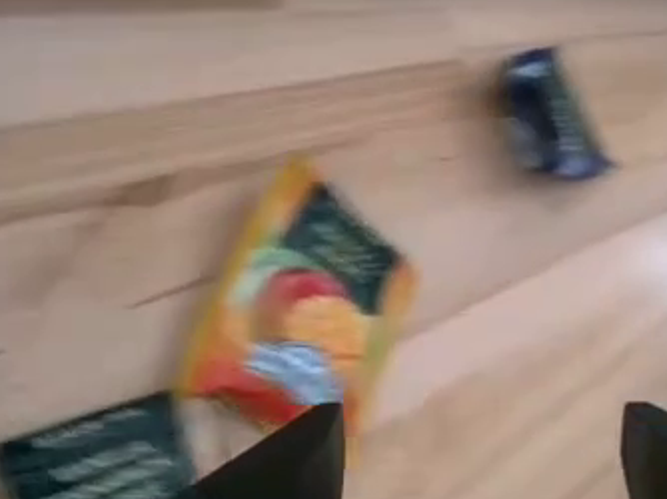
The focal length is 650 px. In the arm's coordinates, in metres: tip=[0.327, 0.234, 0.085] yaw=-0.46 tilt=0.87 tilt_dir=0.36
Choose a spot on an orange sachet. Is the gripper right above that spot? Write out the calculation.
Orange sachet: pixel (292, 322)
Where the gripper would land: (250, 454)
Gap right in the image ≈ 0.006 m
Gap up in the image ≈ 0.038 m
Image right, in the arm's axes = (cos(yaw), sin(yaw)) = (cos(-0.46), sin(-0.46)) = (0.896, -0.444)
Image up, in the arm's axes = (-sin(yaw), cos(yaw)) = (0.444, 0.896)
Move = gap right · image right + gap up · image up = 0.006 · (0.896, -0.444) + 0.038 · (0.444, 0.896) = (0.022, 0.031) m
Target = tip + move = (0.327, 0.234) + (0.022, 0.031) = (0.349, 0.265) m
Distance to move = √(0.022² + 0.031²) = 0.038 m
Lined up (within 0.02 m)? 0.038 ≥ 0.02, so no
